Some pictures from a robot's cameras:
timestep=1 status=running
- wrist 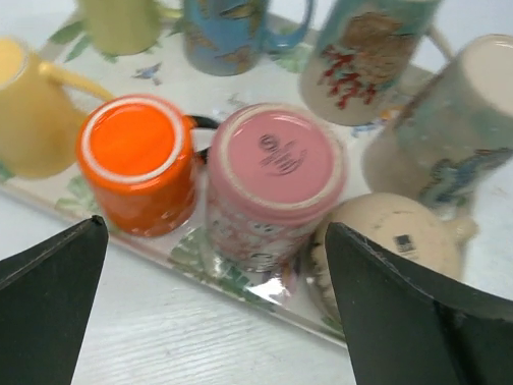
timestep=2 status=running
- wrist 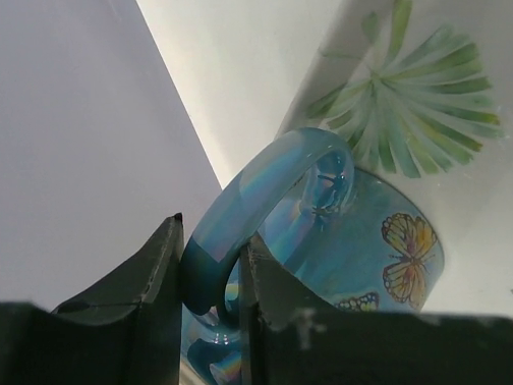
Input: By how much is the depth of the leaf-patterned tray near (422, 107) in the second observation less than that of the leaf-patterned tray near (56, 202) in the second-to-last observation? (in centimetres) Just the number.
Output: 19.4
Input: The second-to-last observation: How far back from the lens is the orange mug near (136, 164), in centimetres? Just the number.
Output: 26.5
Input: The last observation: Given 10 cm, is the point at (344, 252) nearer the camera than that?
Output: no
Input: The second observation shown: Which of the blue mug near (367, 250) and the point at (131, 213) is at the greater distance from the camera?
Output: point at (131, 213)
